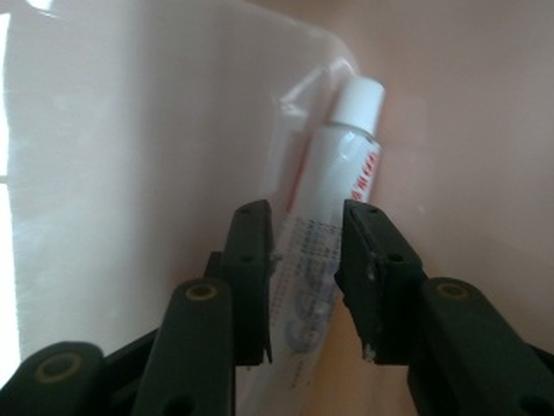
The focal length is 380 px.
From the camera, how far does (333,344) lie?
0.122m

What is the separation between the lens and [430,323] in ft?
0.217

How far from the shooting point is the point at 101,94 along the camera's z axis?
0.105 meters

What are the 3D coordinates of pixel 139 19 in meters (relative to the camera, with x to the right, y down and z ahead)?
(-0.040, -0.054, 0.107)

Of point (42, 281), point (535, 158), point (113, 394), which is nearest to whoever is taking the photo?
point (113, 394)

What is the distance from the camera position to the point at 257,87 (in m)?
0.123

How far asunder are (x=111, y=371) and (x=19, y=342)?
0.063 metres

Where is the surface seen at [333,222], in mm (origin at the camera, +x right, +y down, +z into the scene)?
(17, 5, 117)

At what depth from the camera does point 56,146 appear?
102 mm

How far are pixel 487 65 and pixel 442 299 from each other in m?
0.060

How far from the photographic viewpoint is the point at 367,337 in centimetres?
8.1

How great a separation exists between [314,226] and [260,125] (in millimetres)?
38

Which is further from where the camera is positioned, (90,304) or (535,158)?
(90,304)

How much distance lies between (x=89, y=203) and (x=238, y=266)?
0.190 ft

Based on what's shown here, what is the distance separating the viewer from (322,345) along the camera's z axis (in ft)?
0.387

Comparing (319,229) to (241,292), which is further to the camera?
(319,229)

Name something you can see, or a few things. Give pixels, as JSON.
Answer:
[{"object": "clear wrapper", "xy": [345, 148]}]

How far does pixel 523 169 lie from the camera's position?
3.40 inches
